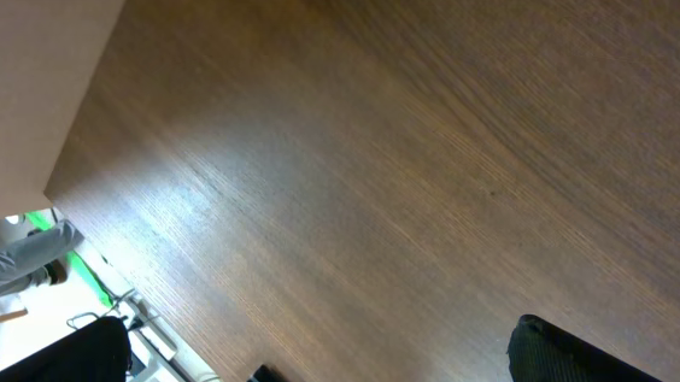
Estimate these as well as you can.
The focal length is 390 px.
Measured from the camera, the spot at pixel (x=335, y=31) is 33.7 centimeters away.
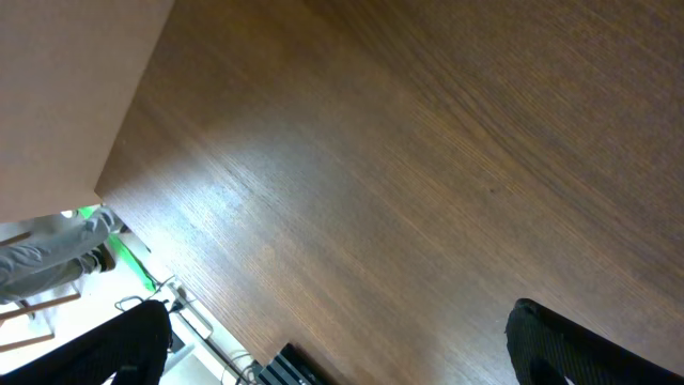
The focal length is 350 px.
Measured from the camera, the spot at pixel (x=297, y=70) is 36.0 centimeters away.
